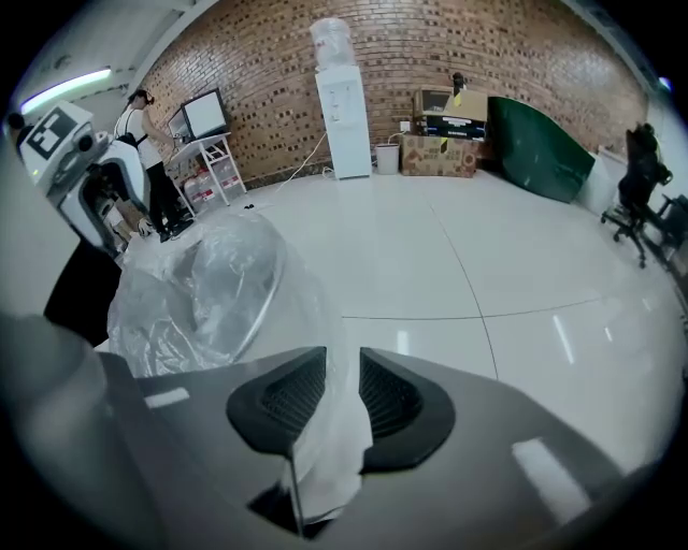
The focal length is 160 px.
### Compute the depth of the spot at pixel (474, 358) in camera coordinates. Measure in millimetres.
~273 millimetres.

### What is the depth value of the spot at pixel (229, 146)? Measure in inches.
~55.2 inches.

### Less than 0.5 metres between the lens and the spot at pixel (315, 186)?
No.

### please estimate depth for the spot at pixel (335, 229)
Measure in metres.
~0.717 metres.

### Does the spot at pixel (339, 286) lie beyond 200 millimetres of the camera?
Yes.

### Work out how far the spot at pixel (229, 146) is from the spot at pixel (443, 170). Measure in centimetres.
~226.8 centimetres.

